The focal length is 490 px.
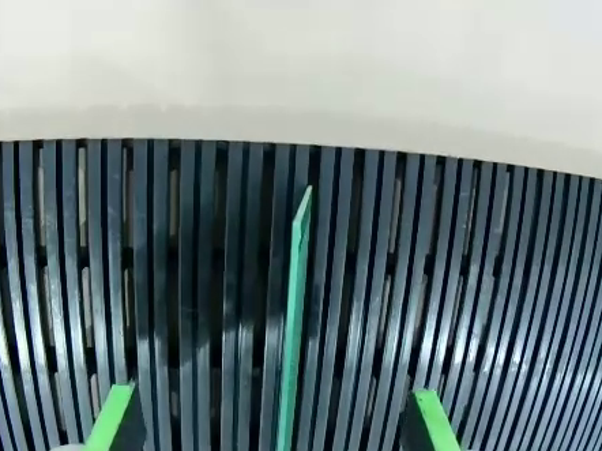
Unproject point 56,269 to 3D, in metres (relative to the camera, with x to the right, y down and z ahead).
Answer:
(-0.086, 0.014, 0.157)

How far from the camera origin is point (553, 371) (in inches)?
8.24

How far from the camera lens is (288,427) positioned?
0.606ft

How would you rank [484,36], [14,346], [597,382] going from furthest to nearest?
[597,382] > [484,36] > [14,346]

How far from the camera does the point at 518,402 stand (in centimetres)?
20.9

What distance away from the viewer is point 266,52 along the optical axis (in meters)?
0.178

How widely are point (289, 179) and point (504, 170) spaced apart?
8.6 cm

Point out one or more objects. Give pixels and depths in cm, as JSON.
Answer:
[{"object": "upright BCB", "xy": [296, 316], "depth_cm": 17.6}, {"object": "slotted rack", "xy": [34, 305], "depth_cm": 15.8}]

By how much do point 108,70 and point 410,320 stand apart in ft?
0.499

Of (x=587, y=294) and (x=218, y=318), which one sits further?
(x=587, y=294)

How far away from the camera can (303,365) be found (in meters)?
0.184

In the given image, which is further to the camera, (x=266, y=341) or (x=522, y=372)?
(x=522, y=372)

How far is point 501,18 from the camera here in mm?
191

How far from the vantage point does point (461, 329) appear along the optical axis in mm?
192

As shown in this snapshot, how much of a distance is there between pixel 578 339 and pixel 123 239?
20.9 cm

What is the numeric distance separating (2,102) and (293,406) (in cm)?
16.8

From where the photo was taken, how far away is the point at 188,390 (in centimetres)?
17.5

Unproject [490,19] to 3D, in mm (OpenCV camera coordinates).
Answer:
(84, -91, 191)
